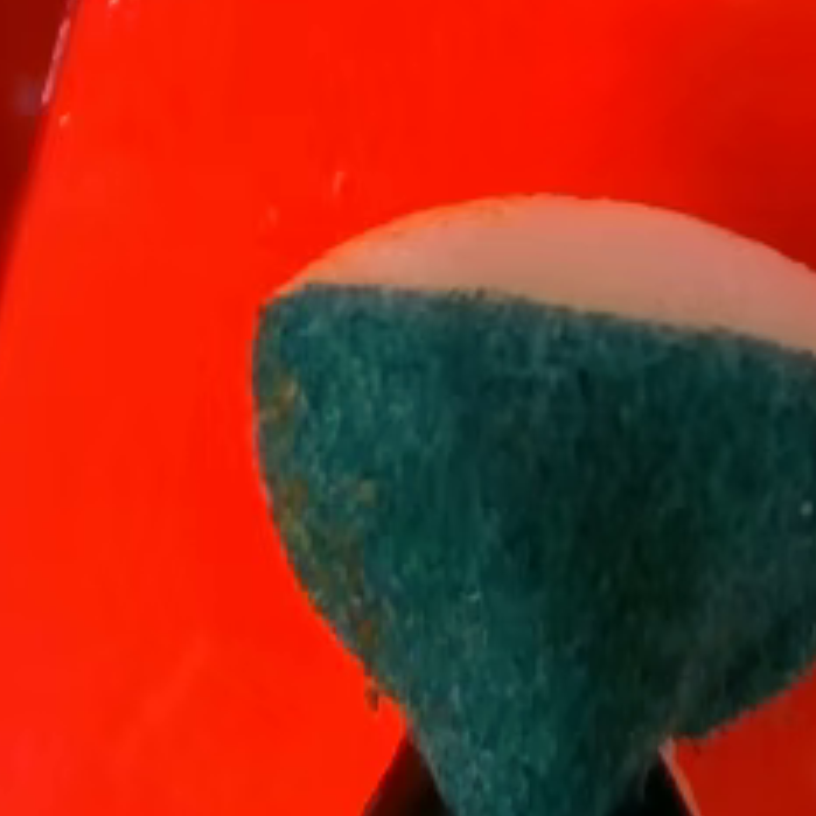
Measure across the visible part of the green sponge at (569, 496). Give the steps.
Actual span ≈ 3.9 cm
Edge pixels: (358, 285), (769, 696)
Apparent span = sqrt((769 - 358)^2 + (696 - 285)^2) = 581 px
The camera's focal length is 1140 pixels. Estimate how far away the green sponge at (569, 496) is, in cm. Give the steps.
Distance from the camera = focal length * actual span / apparent span = 1140 * 3.9 / 581 = 7.7 cm
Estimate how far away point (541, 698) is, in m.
0.069
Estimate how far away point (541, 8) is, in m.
0.156
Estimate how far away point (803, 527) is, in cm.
7.3
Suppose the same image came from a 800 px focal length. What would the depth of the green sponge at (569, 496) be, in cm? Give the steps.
Distance from the camera = focal length * actual span / apparent span = 800 * 3.9 / 581 = 5.4 cm
